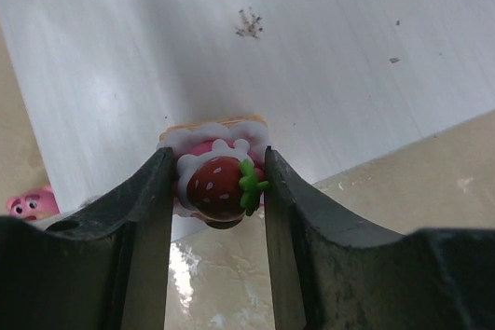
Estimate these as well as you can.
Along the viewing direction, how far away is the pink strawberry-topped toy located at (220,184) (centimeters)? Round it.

13 cm.

